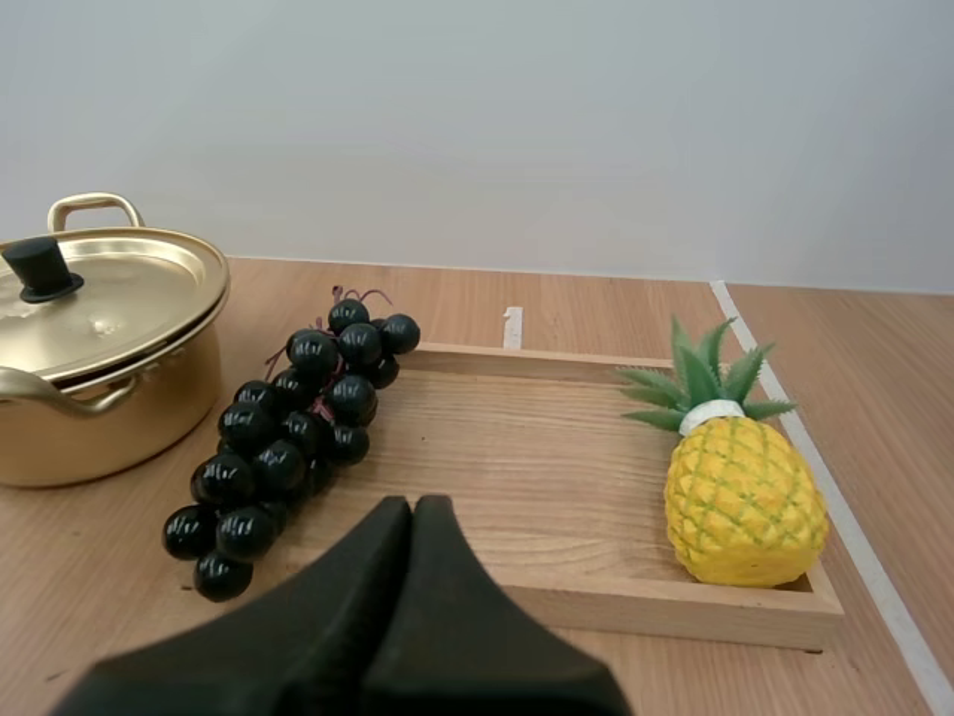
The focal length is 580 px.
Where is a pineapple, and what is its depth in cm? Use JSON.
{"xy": [747, 522], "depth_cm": 20.3}
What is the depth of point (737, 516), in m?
0.205
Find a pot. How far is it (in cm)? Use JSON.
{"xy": [111, 369], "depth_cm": 24.9}
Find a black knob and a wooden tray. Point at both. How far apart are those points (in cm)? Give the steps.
Black knob: at (35, 260), depth ≈ 27.2 cm
Wooden tray: at (517, 433), depth ≈ 31.1 cm
Difference across the image ≈ 24.7 cm
Depth difference = 31.1 - 27.2 = 3.9 cm
Straight-line distance = √(difference across the image² + depth difference²) = √(24.7² + 3.9²) = 25.0 cm
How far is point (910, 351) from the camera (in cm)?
39.5
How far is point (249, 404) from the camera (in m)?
0.238
